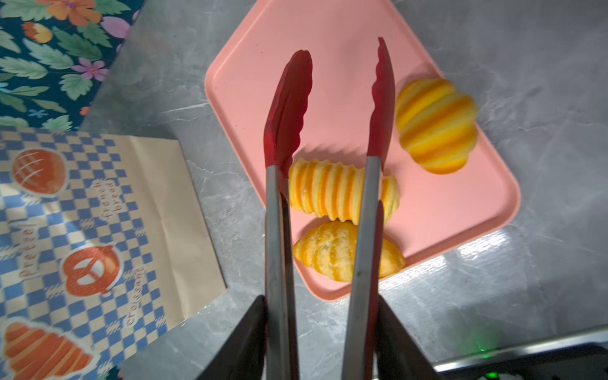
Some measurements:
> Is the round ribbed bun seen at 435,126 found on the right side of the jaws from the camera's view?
yes
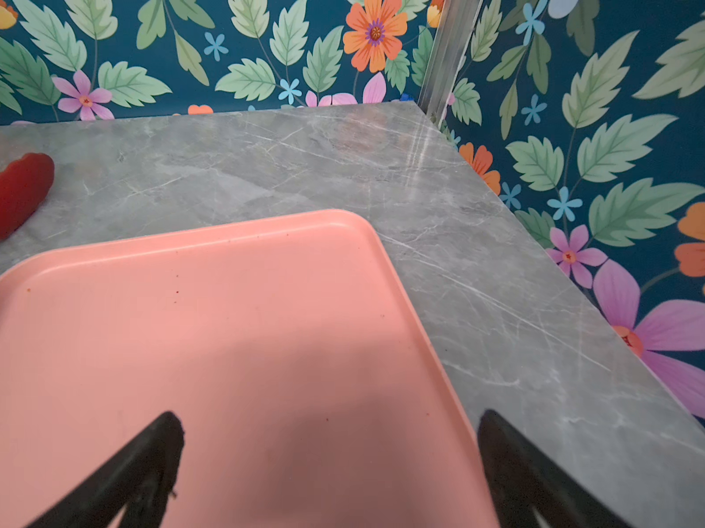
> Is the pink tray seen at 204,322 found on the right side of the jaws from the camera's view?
no
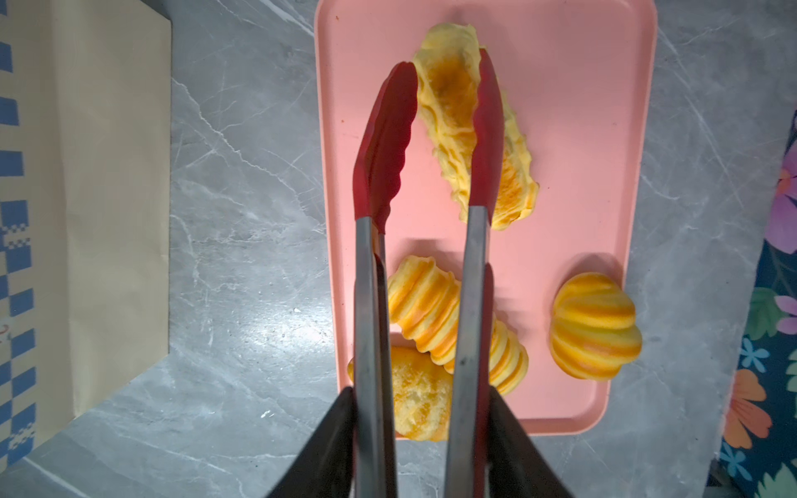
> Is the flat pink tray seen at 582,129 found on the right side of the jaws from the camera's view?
yes
